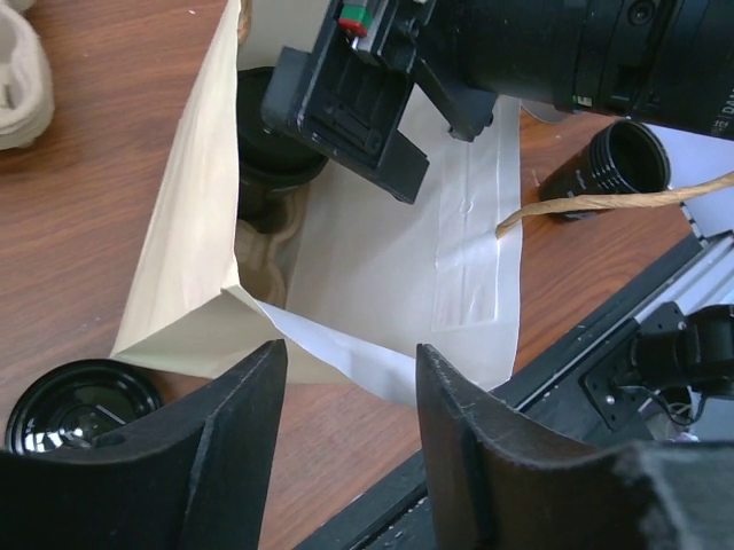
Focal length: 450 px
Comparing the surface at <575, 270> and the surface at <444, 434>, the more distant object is the surface at <575, 270>.
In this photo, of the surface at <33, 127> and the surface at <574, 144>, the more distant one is the surface at <574, 144>.
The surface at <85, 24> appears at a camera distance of 40.1cm.
